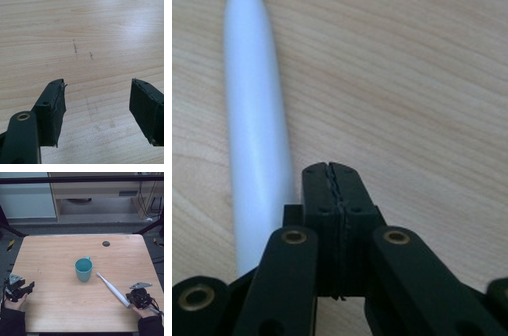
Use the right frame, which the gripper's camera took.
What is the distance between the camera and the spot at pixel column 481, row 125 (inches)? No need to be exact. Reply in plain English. Roughly 6 in from the viewpoint.
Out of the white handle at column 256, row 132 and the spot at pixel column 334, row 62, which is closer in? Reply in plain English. The closer one is the white handle at column 256, row 132.
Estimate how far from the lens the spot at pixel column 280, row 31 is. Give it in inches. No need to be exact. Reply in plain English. 6 in or so.
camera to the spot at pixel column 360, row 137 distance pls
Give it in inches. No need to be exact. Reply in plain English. Looks like 6 in.
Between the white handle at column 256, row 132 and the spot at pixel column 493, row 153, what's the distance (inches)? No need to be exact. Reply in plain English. Around 4 in, point to point.
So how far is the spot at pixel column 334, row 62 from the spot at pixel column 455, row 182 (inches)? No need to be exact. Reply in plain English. Around 3 in, point to point.
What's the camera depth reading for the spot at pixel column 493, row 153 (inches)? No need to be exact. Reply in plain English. 6 in from the camera.
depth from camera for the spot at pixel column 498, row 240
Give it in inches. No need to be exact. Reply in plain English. It's roughly 5 in from the lens.
